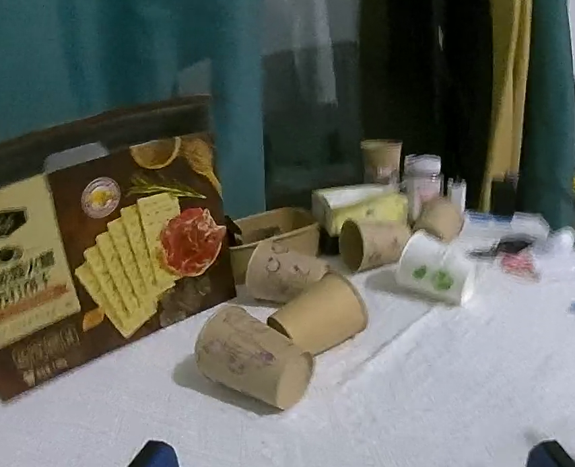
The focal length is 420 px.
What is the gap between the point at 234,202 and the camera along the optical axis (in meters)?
0.640

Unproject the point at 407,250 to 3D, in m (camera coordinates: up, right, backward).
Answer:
(-0.018, 0.140, -0.472)

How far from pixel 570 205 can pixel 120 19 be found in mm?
1180

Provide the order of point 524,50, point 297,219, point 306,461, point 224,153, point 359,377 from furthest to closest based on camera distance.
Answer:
1. point 524,50
2. point 297,219
3. point 224,153
4. point 359,377
5. point 306,461

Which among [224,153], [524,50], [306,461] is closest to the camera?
[306,461]

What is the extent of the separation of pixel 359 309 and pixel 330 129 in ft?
3.862

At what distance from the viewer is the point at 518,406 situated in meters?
0.291

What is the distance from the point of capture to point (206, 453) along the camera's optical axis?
0.288m

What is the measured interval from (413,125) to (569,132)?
0.479 m

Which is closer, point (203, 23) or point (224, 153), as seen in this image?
point (203, 23)

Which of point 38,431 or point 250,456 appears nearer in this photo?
point 250,456

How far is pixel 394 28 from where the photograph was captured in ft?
3.901

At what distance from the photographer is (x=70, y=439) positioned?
307 millimetres

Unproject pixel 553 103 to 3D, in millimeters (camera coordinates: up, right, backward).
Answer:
(401, 698, -938)

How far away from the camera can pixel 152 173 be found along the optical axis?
1.427ft

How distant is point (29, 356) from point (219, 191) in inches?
11.32

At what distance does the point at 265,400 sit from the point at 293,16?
1.472 m

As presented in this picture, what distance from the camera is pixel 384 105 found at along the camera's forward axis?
1.294 m

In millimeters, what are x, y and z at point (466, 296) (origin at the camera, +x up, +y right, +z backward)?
(-69, 210, -452)

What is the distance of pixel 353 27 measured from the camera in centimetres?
129.7

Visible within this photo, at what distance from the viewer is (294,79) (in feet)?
4.841

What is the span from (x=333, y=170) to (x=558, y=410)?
1287 millimetres

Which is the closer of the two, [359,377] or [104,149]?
[359,377]
